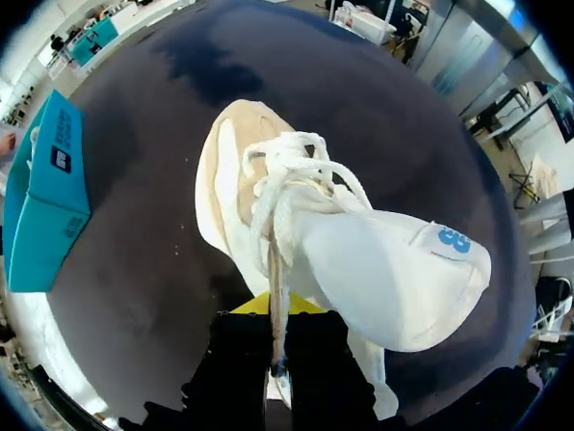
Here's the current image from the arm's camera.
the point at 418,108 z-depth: 10.4 in
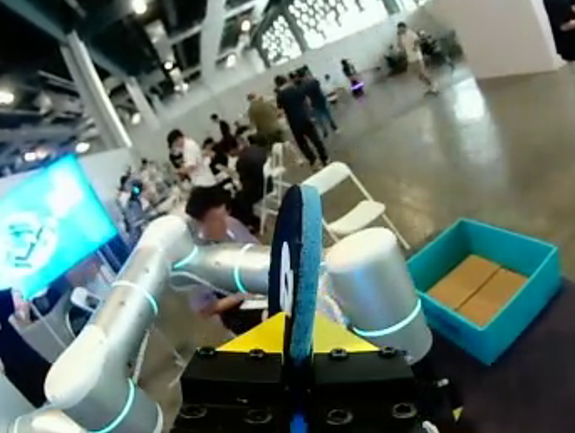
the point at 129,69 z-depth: 276.3 in
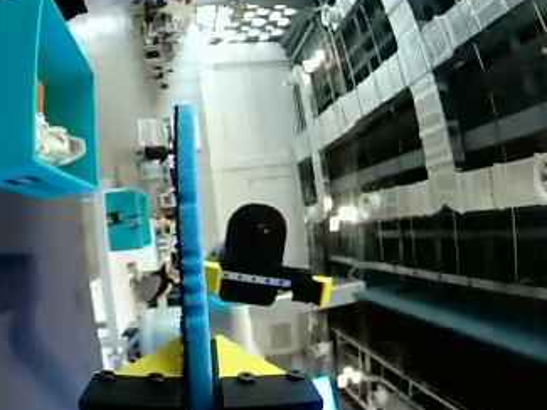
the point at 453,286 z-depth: 177.9 in
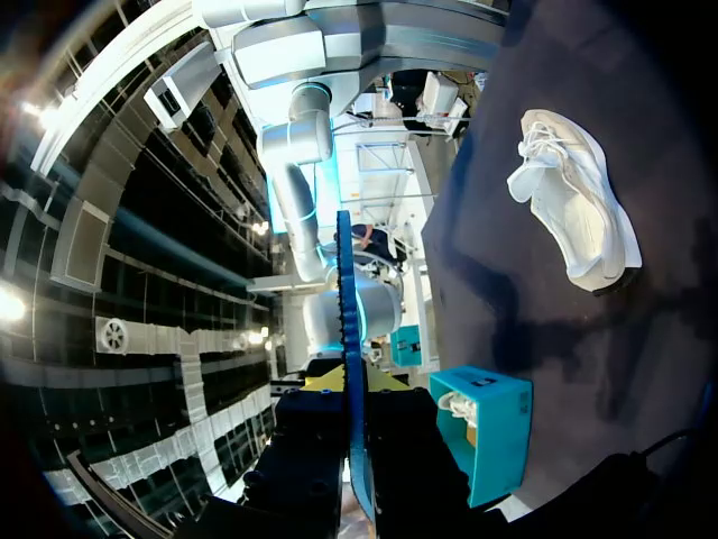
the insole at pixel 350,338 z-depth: 3.7 in
